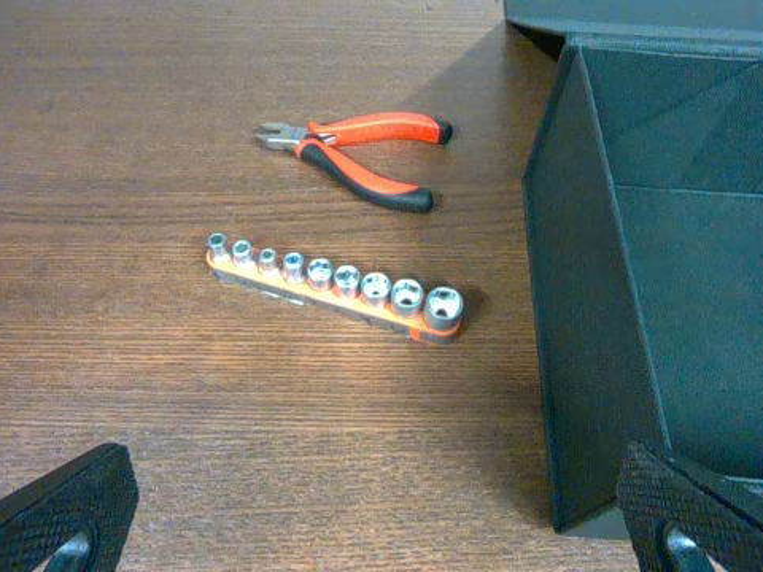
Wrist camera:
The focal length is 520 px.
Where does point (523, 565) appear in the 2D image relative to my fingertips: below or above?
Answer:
In the 2D image, point (523, 565) is below the fingertips.
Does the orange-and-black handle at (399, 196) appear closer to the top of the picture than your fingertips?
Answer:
Yes.
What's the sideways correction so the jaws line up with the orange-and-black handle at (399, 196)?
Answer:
1.0 cm to the right.
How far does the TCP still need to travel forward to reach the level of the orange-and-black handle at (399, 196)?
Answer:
It's 18.6 cm.
